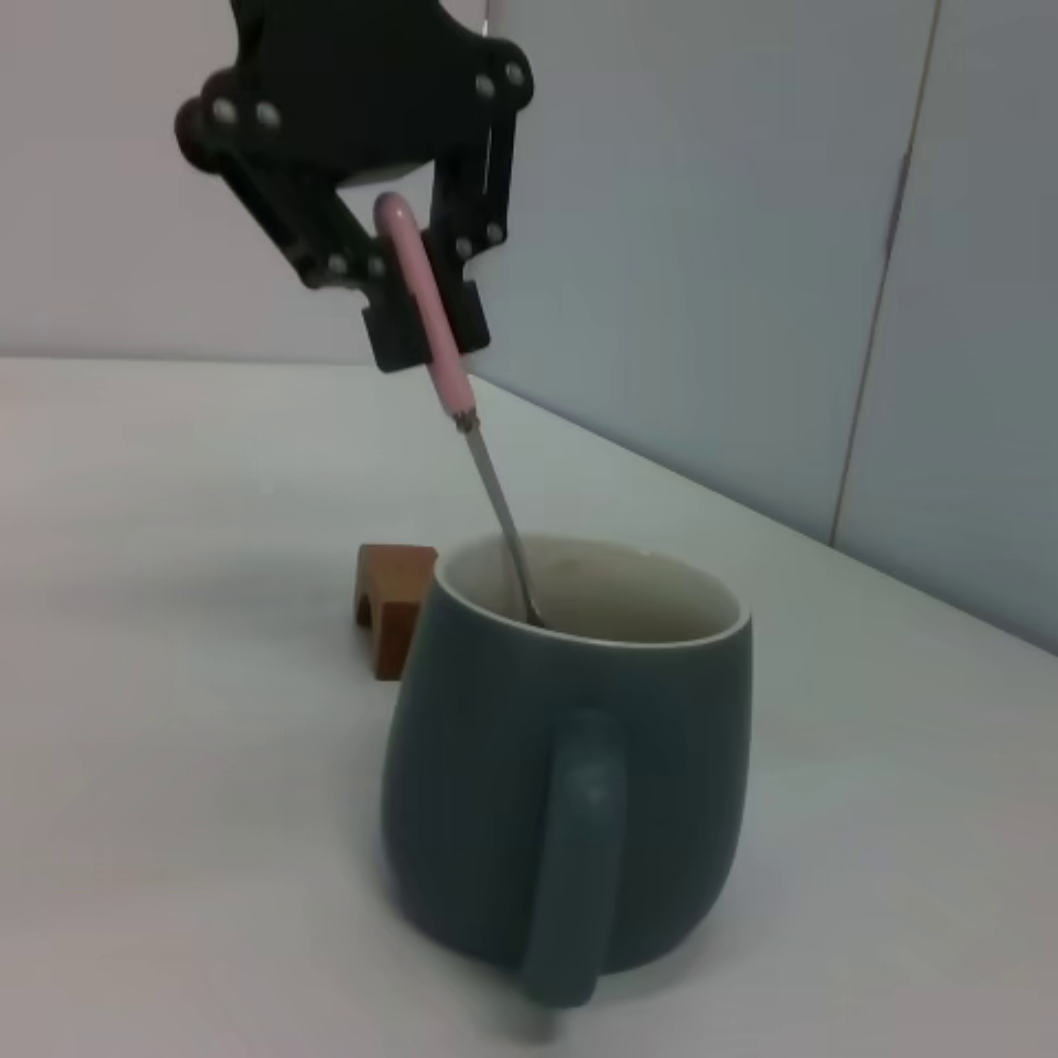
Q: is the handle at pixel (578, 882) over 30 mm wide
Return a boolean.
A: False
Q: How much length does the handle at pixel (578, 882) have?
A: close to 61 mm
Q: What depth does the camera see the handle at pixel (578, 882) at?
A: 274 mm or so.
